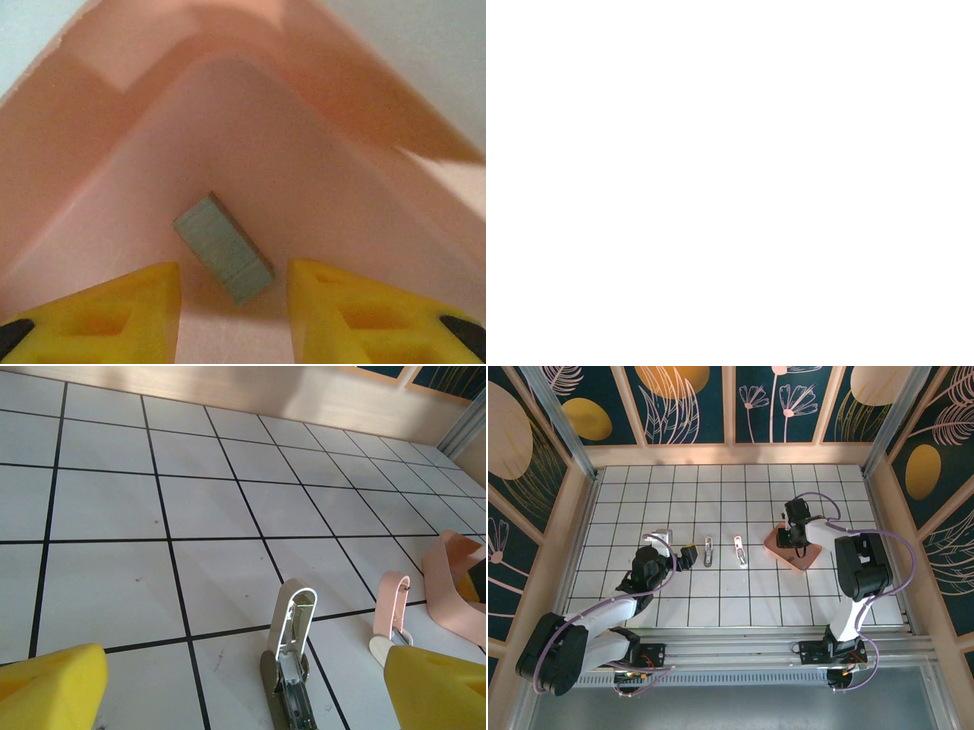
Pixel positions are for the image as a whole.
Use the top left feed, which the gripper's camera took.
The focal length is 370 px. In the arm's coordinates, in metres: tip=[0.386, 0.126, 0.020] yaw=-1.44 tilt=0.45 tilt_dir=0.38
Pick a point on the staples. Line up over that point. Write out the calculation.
Staples: at (223, 250)
Going straight down, the gripper lands at: (233, 275)
Gap right in the image ≈ -0.002 m
Gap up in the image ≈ 0.006 m
Image right, in the arm's axes = (cos(yaw), sin(yaw)) = (cos(-1.44), sin(-1.44)) = (0.130, -0.991)
Image up, in the arm's axes = (-sin(yaw), cos(yaw)) = (0.991, 0.130)
Move = gap right × image right + gap up × image up = -0.002 × (0.130, -0.991) + 0.006 × (0.991, 0.130) = (0.006, 0.003) m
Goal = tip + move = (0.386, 0.126) + (0.006, 0.003) = (0.392, 0.129) m
Length of the move = √(0.006² + 0.003²) = 0.007 m
Already lined up (within 0.02 m)? 0.007 < 0.02, so yes
